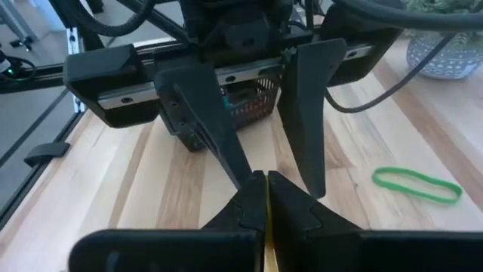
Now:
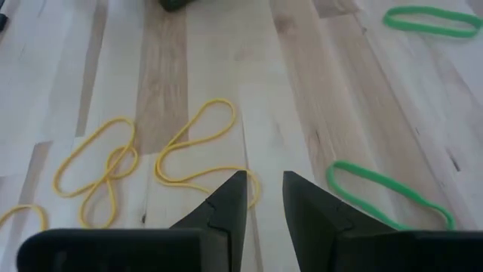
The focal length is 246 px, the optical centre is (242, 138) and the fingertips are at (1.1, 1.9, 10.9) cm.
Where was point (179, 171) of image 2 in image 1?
out of view
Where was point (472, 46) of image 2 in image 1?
[453, 211]
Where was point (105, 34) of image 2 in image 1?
[139, 167]
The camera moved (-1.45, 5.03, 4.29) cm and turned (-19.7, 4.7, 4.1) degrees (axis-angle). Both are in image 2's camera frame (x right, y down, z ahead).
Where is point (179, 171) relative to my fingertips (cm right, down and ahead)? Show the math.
Same point in image 1: out of view, so can't triangulate
Depth ≈ 18.2 cm
Right of the camera = (x − centre x) × depth ÷ focal length = (179 − 242) × 18.2 ÷ 246 = -4.7 cm
Down from the camera = (y − centre y) × depth ÷ focal length = (171 − 138) × 18.2 ÷ 246 = 2.4 cm
Offset = (right, down, depth) − fingertips = (-4.7, 2.4, 18.2) − (1.1, 1.9, 10.9) = (-5.8, 0.5, 7.3) cm
Between the fingers? no
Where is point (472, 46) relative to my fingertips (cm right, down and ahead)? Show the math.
Same point in image 1: (453, 211)
Lens distortion: small
Corrected for the turn = (453, 211) rotated by (19.7, -4.7, -4.1) degrees = (416, 110)
Shift in y = 110 − 46 = 64 px
Pixels from centre = 110 − 138 = -28 px
Depth = (focal length × move down − pixels from centre × move ahead) ÷ shift = (246 × 5.03 − (-28) × 4.29) ÷ 64 = (1237.38 − (-120.12)) ÷ 64 = 1357.5 ÷ 64 = 21.2 cm
Right of the camera ≈ 20.0 cm
Down from the camera ≈ -8.0 cm
Offset = (right, down, depth) − fingertips = (20.0, -8.0, 21.2) − (1.1, 1.9, 10.9) = (18.9, -9.9, 10.3) cm
Between the fingers? no
